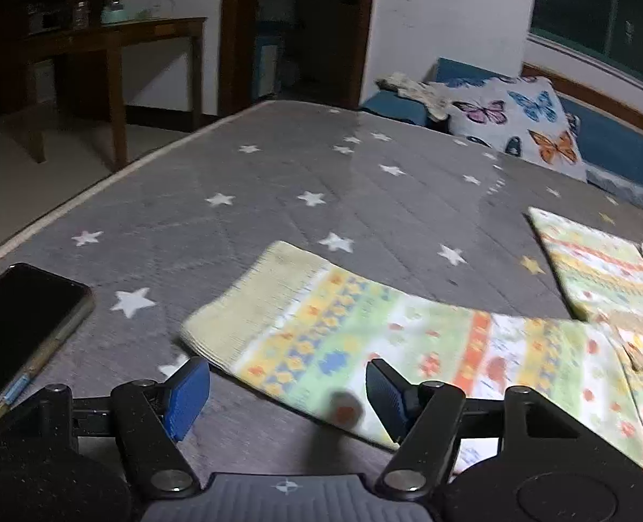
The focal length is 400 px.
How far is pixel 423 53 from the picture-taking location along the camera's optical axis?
175.4 centimetres

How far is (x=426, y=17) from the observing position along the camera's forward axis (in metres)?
1.650

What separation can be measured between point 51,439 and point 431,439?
7.7cm

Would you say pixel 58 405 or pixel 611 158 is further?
pixel 611 158

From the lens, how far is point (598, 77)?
1.763 meters

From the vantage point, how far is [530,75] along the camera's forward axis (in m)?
1.706

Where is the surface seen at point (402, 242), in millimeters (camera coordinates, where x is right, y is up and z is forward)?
(62, 14, 301)

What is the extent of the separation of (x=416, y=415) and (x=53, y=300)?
20.0 cm

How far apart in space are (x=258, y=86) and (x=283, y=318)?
3.172 metres

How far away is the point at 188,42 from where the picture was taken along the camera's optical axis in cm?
205.8

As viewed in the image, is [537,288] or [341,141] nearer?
[537,288]

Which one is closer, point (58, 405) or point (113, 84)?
point (58, 405)

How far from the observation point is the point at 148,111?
242.2 cm

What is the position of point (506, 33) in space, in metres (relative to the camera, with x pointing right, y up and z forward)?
(0.923, 1.102, 1.560)

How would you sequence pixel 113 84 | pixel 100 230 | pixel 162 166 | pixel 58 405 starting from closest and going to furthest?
1. pixel 58 405
2. pixel 100 230
3. pixel 162 166
4. pixel 113 84

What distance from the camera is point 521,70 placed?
167.4 cm

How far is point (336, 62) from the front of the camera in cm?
360.5

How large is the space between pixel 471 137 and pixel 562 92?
0.892 meters

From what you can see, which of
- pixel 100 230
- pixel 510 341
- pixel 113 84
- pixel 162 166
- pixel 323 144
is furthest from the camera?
pixel 113 84

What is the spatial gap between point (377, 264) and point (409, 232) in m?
0.057

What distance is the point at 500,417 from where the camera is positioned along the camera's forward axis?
3.54 inches

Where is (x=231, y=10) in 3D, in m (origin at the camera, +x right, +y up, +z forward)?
(-0.480, 1.433, 1.910)

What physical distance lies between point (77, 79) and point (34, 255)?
317.3cm
